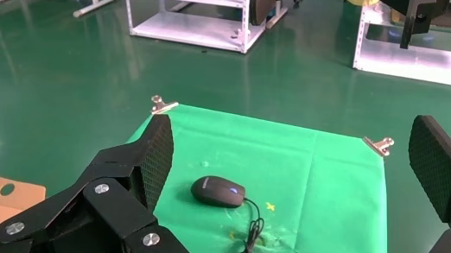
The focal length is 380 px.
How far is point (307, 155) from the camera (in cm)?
81.8
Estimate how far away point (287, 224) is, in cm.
67.2
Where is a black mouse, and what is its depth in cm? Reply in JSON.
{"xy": [217, 192], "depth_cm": 67.8}
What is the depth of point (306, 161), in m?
0.80
